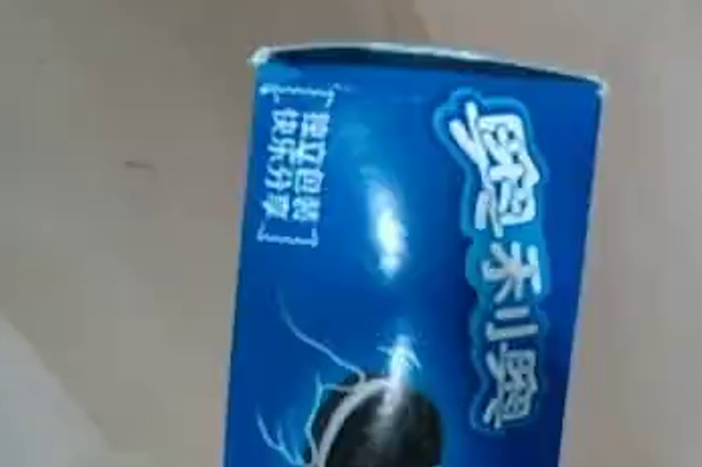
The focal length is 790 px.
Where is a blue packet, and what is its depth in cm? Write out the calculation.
Position in the image: (411, 255)
Opposite edges: (230, 368), (565, 395)
Span in pixels = sqrt((565 - 230)**2 + (395 - 368)**2) = 336 px
True span ~ 4.3 cm
Distance = focal length * true span / span in pixels = 790 * 4.3 / 336 = 10.1 cm
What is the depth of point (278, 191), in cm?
9.6
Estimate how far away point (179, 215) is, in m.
0.53
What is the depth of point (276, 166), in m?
0.10
